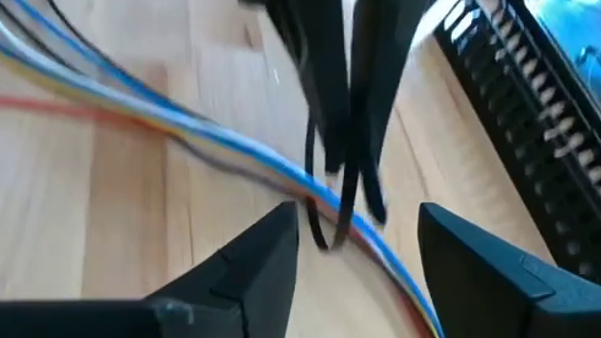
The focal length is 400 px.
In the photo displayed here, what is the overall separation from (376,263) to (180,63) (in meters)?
0.146

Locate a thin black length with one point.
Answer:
(347, 200)

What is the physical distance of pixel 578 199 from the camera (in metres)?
0.241

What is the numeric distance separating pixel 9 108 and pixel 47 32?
0.150ft

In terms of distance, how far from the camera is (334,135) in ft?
0.381

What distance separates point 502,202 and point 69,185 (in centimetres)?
25.1

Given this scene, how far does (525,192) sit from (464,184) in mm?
51

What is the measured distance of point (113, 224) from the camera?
16.1 cm

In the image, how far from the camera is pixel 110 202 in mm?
165

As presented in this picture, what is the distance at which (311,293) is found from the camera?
18.0 centimetres

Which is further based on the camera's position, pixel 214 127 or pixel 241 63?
pixel 241 63

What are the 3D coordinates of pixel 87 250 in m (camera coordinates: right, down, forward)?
(-0.079, 0.030, 0.153)

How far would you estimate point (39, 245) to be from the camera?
0.486ft

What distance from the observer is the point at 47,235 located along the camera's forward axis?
5.93 inches

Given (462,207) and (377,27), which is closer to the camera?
(377,27)

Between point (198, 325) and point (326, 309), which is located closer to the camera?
point (198, 325)

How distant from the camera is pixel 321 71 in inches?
4.41

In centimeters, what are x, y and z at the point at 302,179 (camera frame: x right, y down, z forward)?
(0.2, 0.5, 19.8)
